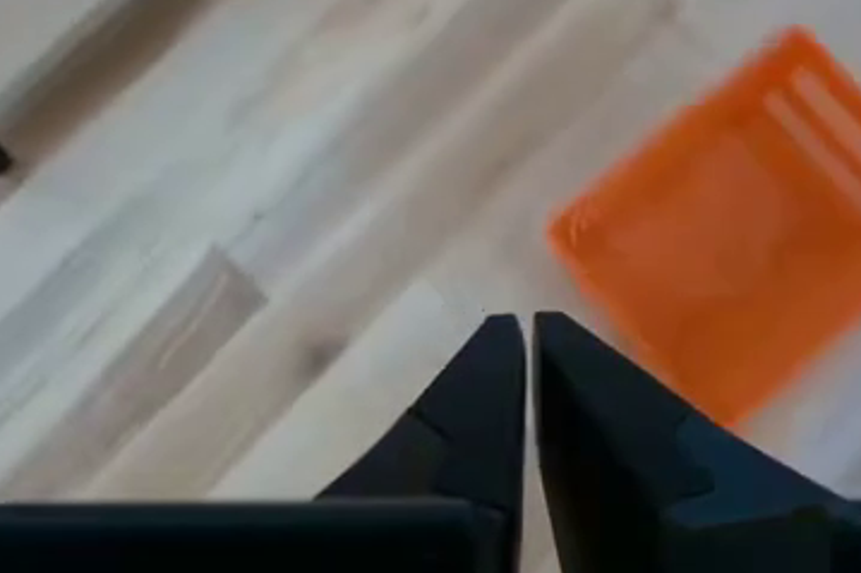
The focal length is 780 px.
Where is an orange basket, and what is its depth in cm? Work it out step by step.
Location: (742, 240)
Opposite edges: (667, 124), (843, 329)
Apparent span = √((843 − 667)² + (329 − 124)²) = 270 px
Real span ≈ 12.4 cm
Distance from the camera = focal length × real span ÷ apparent span = 780 × 12.4 ÷ 270 = 35.8 cm
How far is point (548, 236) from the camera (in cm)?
38.0
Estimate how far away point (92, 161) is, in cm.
39.4
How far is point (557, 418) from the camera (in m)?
0.088
